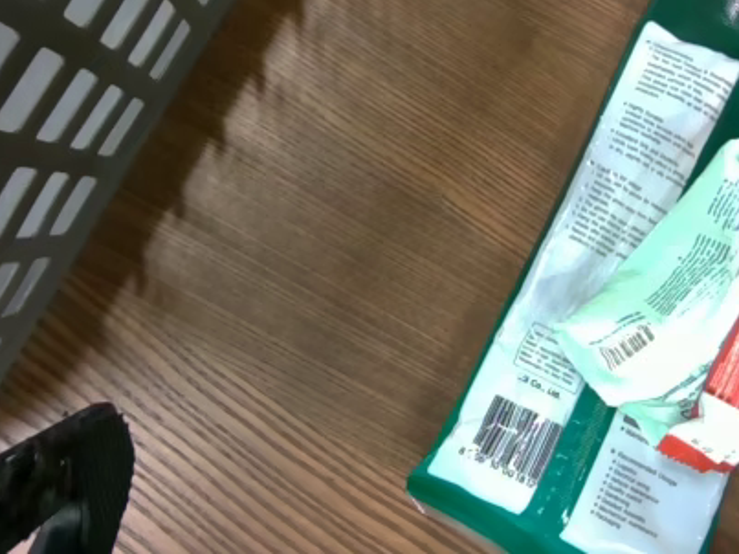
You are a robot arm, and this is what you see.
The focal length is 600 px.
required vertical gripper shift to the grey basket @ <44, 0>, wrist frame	56 millimetres up
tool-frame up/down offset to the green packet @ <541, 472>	147 millimetres down
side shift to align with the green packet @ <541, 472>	44 millimetres right
